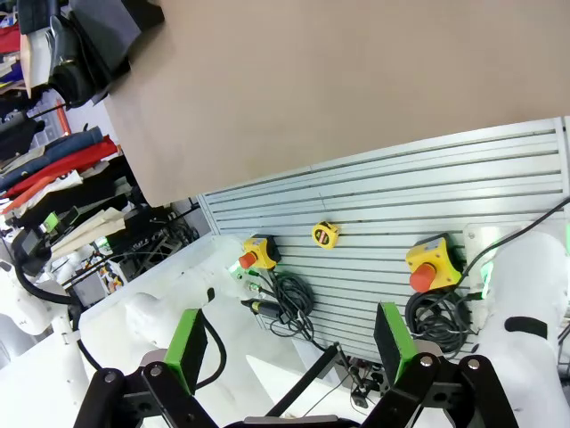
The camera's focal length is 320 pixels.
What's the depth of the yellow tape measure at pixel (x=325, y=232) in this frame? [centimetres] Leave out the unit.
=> 70.1
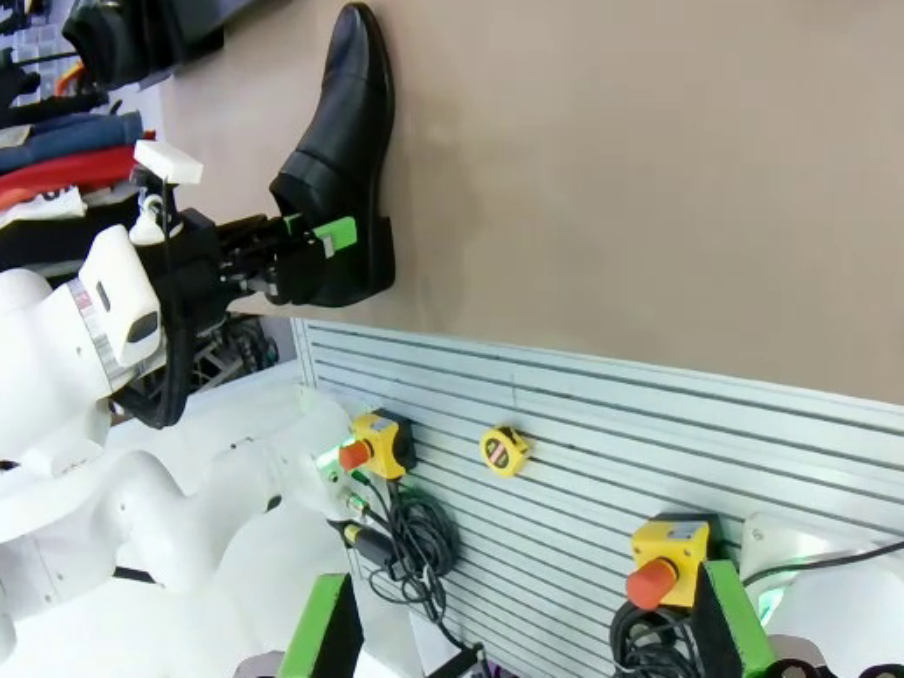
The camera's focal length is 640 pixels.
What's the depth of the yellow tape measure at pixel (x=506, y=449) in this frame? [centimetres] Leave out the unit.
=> 75.1
